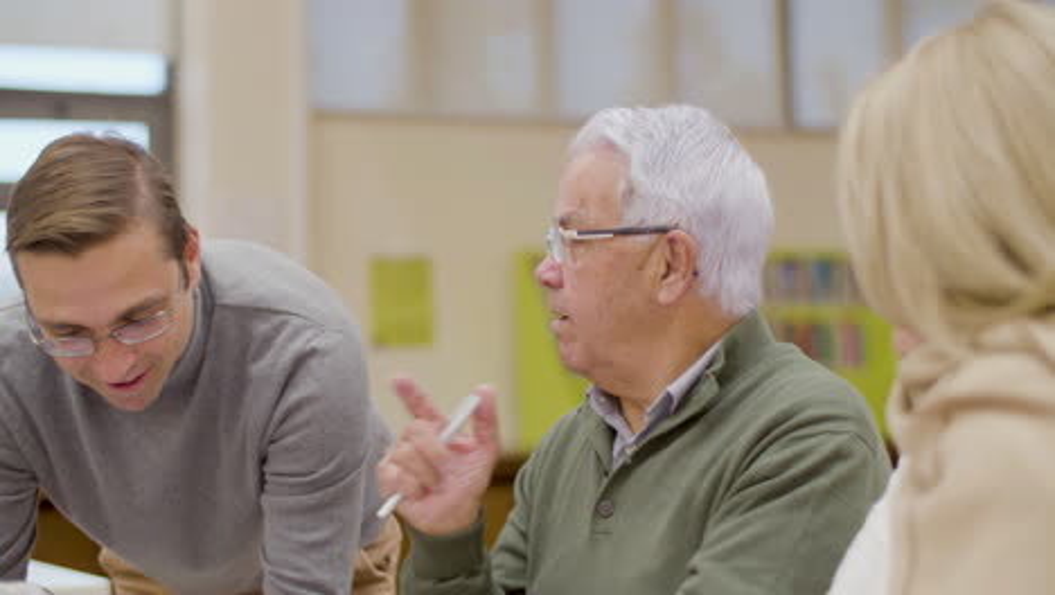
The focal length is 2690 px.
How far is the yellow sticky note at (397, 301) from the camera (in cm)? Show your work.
Opposite edges: (401, 256), (401, 347)
True size: about 17.3 cm
Apparent size = 347 - 256 = 91 px
Distance = focal length * true size / apparent size = 2690 * 17.3 / 91 = 511.4 cm
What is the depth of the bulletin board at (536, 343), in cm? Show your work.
Opposite edges: (522, 251), (533, 446)
True size: about 38.0 cm
Apparent size = sqrt((533 - 522)^2 + (446 - 251)^2) = 195 px
Distance = focal length * true size / apparent size = 2690 * 38.0 / 195 = 524.2 cm
